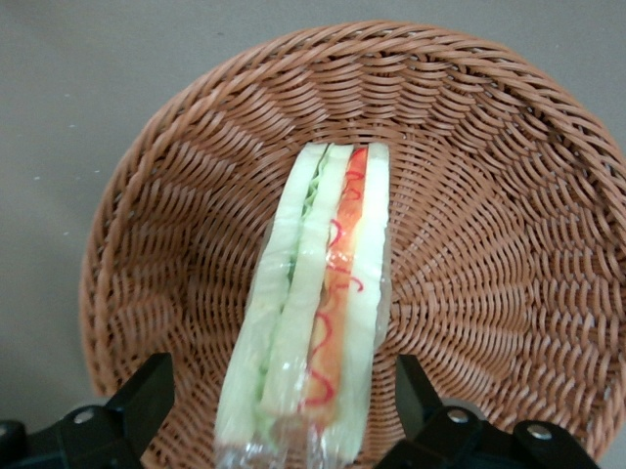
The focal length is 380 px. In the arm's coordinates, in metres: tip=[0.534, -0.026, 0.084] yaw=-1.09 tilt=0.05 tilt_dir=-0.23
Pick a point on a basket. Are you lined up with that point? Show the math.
Basket: pixel (507, 210)
Spot straight below the gripper: (287, 360)
Offset right in the picture ≈ 0.130 m
Offset up in the picture ≈ 0.059 m
Picture right, in the arm's axes = (cos(yaw), sin(yaw)) = (cos(-1.09), sin(-1.09)) = (0.462, -0.887)
Picture up, in the arm's axes = (-sin(yaw), cos(yaw)) = (0.887, 0.462)
Move = offset right * picture right + offset up * picture up = 0.130 * (0.462, -0.887) + 0.059 * (0.887, 0.462) = (0.112, -0.088) m
New position = tip + move = (0.534, -0.026) + (0.112, -0.088) = (0.646, -0.114) m
Distance to move = sqrt(0.112^2 + (-0.088)^2) = 0.142 m
Lined up (within 0.02 m)? 0.142 >= 0.02, so no
